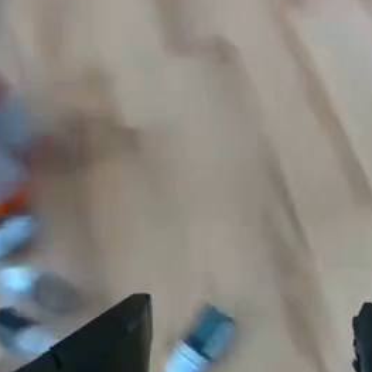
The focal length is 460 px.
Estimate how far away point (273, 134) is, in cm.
30.1
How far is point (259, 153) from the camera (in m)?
0.297
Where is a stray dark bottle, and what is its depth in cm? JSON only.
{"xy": [195, 348], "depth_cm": 23.2}
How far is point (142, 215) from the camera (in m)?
0.298
